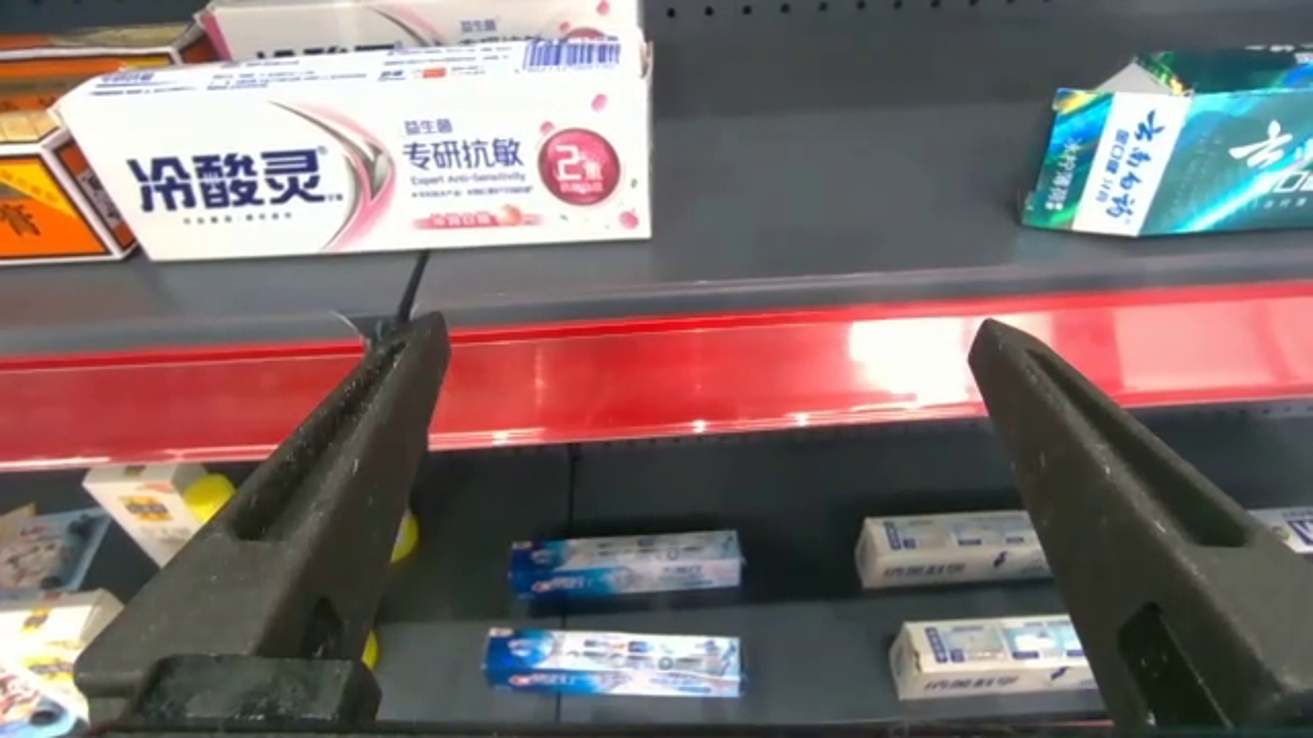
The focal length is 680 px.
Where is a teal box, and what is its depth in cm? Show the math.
Position in the image: (1178, 152)
Edge pixels: (1163, 52), (1172, 232)
Size in pixels = sqrt((1172 - 1163)^2 + (232 - 52)^2) = 180 px
Actual size ≈ 6.3 cm
Depth = focal length * actual size / size in pixels = 680 * 6.3 / 180 = 23.8 cm
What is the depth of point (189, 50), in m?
0.32
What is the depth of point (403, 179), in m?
0.24
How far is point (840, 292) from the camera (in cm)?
22.9
